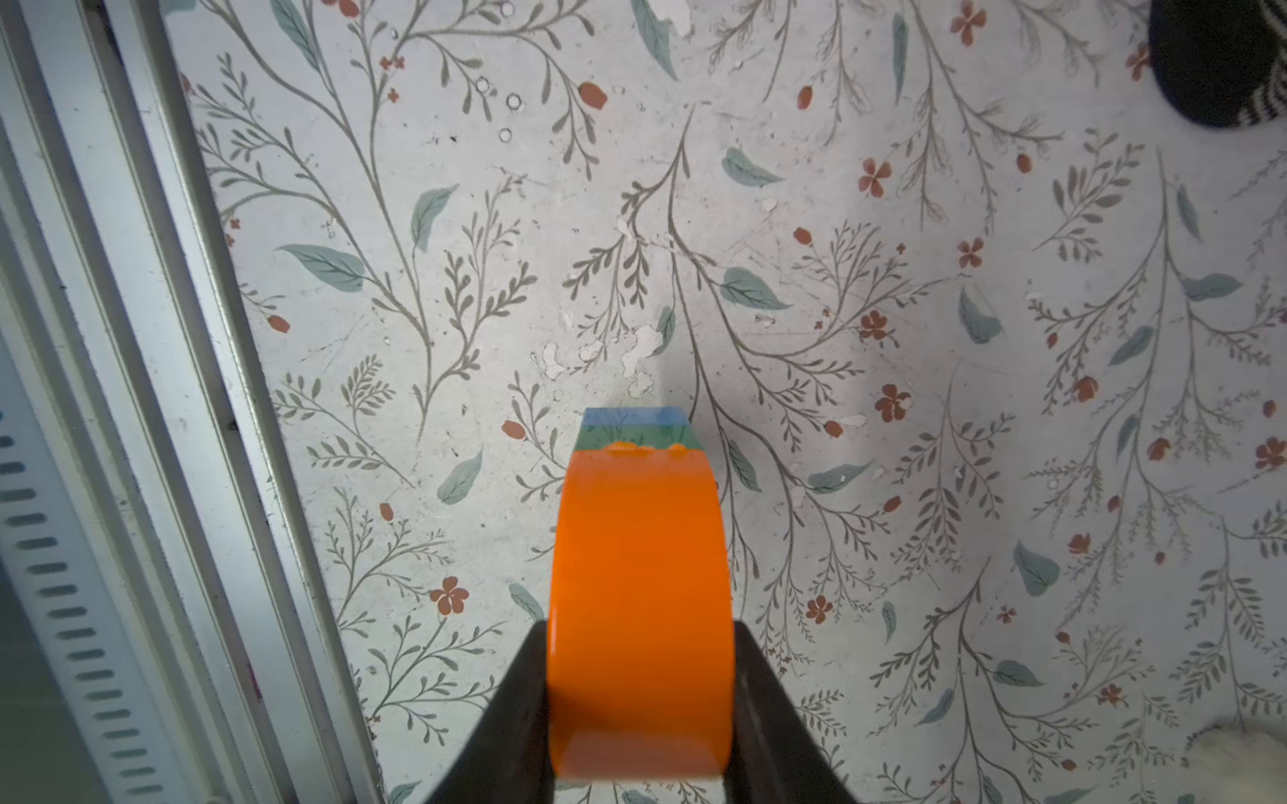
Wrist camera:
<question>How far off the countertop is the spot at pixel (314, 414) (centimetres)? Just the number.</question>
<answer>0.0</answer>
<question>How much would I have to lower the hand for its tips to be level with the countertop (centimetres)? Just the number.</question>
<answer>11.8</answer>
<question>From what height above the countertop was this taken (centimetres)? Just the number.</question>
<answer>19.9</answer>
